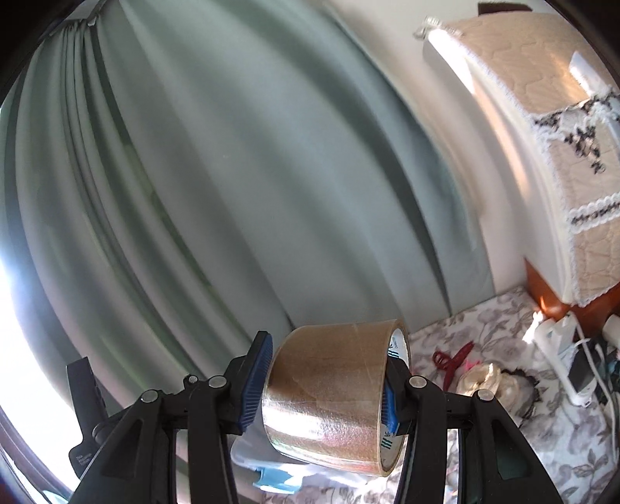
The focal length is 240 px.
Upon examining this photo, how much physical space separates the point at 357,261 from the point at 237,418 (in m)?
0.465

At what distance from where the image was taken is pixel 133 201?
1.436ft

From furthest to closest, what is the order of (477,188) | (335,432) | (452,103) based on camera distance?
(477,188)
(452,103)
(335,432)

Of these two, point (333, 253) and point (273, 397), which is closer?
point (273, 397)

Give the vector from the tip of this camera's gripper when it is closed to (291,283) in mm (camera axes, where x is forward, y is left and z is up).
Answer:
(423, 54, 13)

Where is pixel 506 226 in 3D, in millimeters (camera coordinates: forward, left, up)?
(391, -427, 103)

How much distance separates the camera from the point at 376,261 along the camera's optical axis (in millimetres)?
495

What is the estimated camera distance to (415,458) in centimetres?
4.4

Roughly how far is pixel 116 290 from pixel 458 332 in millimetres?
743

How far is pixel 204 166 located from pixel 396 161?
0.413 m

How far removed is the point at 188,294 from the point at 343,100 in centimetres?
53.7

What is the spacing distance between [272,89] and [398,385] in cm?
50.3

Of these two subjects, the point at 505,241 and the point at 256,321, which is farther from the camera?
the point at 256,321

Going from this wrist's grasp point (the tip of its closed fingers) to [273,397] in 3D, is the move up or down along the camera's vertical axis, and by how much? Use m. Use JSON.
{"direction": "down", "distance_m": 0.018}

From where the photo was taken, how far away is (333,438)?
79 millimetres

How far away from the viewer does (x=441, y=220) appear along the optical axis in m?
0.402

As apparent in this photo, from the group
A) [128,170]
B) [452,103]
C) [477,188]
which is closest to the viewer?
[452,103]

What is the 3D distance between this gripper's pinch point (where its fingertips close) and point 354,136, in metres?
0.367

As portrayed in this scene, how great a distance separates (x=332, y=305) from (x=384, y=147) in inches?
14.58

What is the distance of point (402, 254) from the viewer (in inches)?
17.70

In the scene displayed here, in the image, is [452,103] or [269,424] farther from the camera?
[452,103]

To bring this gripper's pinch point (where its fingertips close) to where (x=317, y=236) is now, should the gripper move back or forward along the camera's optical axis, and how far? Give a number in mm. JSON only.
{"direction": "forward", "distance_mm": 363}

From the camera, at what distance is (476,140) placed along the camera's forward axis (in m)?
0.331

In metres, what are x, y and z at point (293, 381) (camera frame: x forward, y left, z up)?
(0.093, 0.009, -0.046)

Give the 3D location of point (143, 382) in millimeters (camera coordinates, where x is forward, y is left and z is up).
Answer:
(344, 337, -217)

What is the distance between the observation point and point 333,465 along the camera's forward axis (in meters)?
0.083

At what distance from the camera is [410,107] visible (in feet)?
0.975
